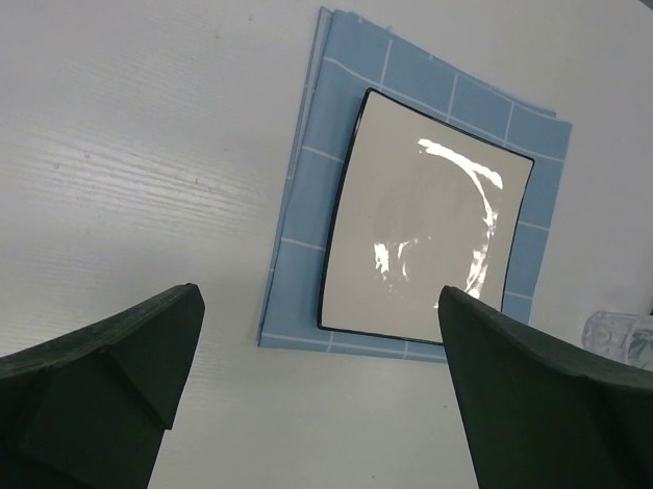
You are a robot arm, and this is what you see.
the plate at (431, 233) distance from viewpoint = 40.4 centimetres
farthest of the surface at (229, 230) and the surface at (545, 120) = the surface at (545, 120)
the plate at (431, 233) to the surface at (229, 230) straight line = 19.6 centimetres
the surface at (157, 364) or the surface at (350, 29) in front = the surface at (157, 364)
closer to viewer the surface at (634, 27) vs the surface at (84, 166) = the surface at (84, 166)
